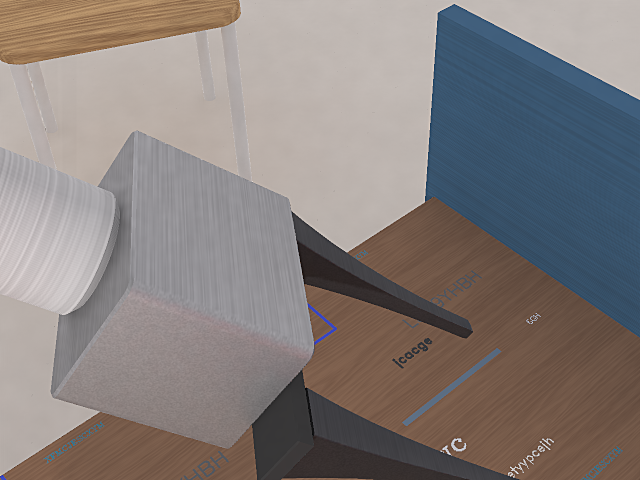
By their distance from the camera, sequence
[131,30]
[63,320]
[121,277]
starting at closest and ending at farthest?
[121,277]
[63,320]
[131,30]

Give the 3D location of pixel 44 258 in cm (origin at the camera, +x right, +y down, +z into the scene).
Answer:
(-8.0, 0.5, 27.1)

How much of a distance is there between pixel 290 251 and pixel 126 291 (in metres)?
0.073

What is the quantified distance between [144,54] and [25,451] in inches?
46.73

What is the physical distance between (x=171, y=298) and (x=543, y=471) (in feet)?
1.634

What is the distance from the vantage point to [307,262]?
36.5cm

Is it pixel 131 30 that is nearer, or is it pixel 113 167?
pixel 113 167

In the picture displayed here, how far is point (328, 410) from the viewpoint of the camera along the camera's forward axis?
0.294m

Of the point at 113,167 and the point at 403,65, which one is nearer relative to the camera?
the point at 113,167

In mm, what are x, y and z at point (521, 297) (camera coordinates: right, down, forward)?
(176, 50, 809)

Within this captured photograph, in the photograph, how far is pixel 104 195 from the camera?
0.945 ft

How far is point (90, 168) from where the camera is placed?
2.079 metres

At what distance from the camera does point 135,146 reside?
306 millimetres

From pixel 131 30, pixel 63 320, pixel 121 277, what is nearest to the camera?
pixel 121 277

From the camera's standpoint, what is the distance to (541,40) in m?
2.392

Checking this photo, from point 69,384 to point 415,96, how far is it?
2.021m

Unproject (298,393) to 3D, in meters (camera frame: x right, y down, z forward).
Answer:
(-0.007, 0.048, 0.289)

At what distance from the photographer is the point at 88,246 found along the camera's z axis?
27.6 centimetres

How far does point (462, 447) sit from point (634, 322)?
189mm

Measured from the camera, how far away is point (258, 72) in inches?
91.61

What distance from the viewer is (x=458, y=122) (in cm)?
82.1

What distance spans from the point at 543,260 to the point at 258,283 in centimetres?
57.5

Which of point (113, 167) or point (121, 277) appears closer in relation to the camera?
point (121, 277)
